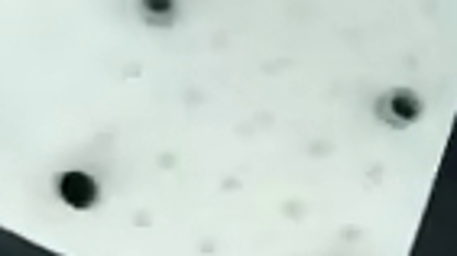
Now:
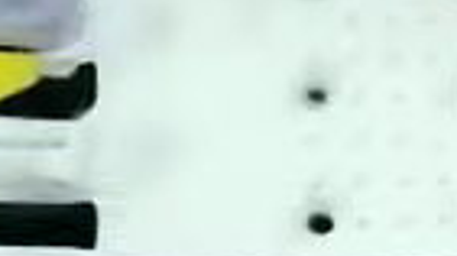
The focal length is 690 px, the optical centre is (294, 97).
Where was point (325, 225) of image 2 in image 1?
[85, 195]
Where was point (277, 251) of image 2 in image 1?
[1, 198]
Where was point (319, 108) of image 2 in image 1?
[157, 28]
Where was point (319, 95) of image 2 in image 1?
[164, 8]
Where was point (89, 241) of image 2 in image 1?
out of view
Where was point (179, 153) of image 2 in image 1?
out of view
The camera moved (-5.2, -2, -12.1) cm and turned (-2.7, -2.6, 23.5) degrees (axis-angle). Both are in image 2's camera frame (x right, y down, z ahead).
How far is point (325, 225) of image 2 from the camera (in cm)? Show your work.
Match in image 1: (85, 195)
Lens distortion: too large to triangulate
Depth ≈ 31.2 cm
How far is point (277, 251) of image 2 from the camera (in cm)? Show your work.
Match in image 1: (1, 198)
Lens distortion: too large to triangulate
Depth ≈ 31.5 cm
